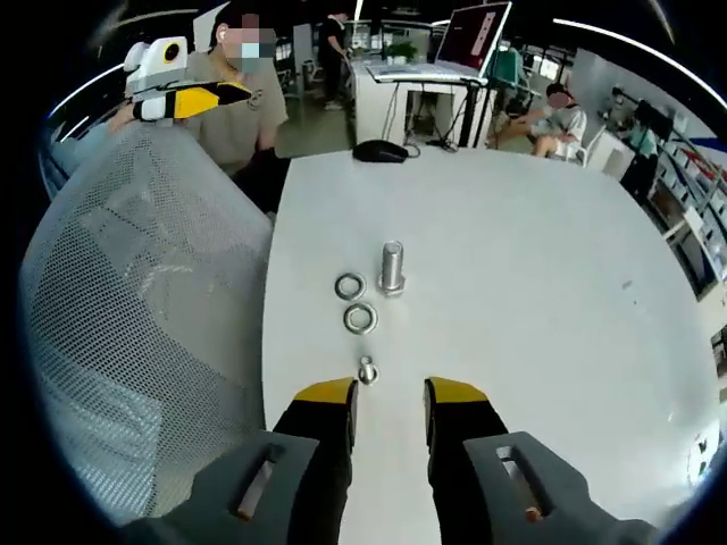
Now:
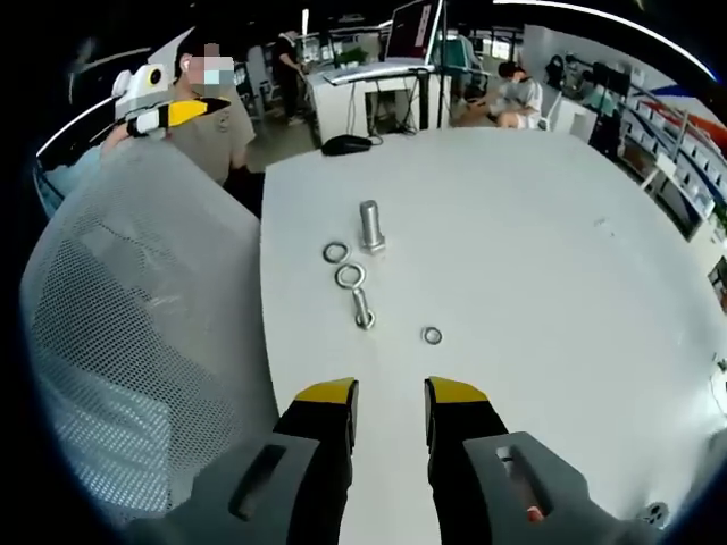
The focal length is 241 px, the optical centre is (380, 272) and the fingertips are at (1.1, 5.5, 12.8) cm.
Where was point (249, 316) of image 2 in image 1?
[248, 333]
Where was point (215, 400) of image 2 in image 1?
[209, 401]
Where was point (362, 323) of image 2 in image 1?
[366, 376]
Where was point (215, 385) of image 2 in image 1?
[208, 386]
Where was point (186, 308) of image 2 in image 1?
[187, 312]
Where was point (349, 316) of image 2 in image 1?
[353, 362]
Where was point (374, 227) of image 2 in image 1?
[395, 272]
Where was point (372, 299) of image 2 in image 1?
[379, 349]
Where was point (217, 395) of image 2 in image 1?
[211, 397]
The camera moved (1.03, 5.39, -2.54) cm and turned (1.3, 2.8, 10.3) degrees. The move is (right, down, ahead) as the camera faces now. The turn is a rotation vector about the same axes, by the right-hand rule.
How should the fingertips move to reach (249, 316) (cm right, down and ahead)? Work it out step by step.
In image 1: (248, 333)
Lens distortion: too large to triangulate
Depth by eye ≈ 27.7 cm
Right of the camera ≈ -17.1 cm
Down from the camera ≈ 5.7 cm
From the fingertips = (right, down, depth) − fingertips = (-17.1, 5.7, 27.7) − (1.1, 5.5, 12.8) = (-18.2, 0.2, 14.9) cm
Between the fingers? no
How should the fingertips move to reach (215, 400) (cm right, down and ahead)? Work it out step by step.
In image 1: (209, 401)
Lens distortion: too large to triangulate
Depth by eye ≈ 16.4 cm
Right of the camera ≈ -15.7 cm
Down from the camera ≈ 12.2 cm
From the fingertips = (right, down, depth) − fingertips = (-15.7, 12.2, 16.4) − (1.1, 5.5, 12.8) = (-16.8, 6.7, 3.6) cm
Between the fingers? no
